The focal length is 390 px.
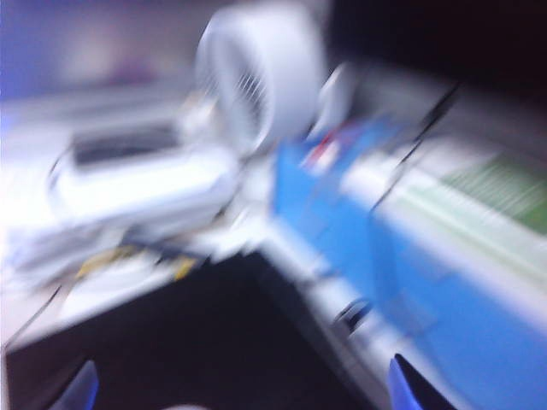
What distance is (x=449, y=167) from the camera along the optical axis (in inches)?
16.31

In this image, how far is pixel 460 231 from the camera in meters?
0.32

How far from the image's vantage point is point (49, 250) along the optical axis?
488 millimetres

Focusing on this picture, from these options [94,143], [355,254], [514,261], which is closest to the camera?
[514,261]

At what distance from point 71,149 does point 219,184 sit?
0.24 meters

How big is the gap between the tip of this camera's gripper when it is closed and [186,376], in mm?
255

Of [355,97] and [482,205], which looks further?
[355,97]

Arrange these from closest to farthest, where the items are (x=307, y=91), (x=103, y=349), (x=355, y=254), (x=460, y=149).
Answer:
(x=103, y=349)
(x=355, y=254)
(x=460, y=149)
(x=307, y=91)

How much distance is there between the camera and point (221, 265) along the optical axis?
0.42 metres

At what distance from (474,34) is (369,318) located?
11.14 inches

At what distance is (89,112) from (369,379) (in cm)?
59.4

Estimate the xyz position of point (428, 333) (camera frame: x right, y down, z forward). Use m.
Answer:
(0.132, 0.114, 0.344)

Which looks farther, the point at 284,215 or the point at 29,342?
the point at 284,215

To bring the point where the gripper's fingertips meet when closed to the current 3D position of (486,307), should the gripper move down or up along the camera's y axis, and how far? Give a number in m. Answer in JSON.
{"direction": "down", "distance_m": 0.040}

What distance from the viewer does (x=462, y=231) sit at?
0.32 meters

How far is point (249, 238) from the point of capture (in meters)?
0.51

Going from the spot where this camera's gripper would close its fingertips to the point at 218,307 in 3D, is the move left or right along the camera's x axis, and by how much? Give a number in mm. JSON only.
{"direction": "left", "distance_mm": 49}

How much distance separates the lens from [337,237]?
427 millimetres

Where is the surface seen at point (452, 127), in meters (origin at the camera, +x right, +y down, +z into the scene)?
(0.215, -0.094, 0.482)

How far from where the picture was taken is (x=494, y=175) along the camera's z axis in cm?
40.2

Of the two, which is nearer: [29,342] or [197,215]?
[29,342]

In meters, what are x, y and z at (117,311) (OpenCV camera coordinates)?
(-0.153, 0.102, 0.372)

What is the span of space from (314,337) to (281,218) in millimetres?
206

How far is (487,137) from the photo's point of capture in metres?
0.45

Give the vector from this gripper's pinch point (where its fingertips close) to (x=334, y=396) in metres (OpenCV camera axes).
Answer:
(0.053, 0.114, 0.209)

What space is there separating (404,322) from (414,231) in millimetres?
92

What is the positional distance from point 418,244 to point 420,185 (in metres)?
0.07
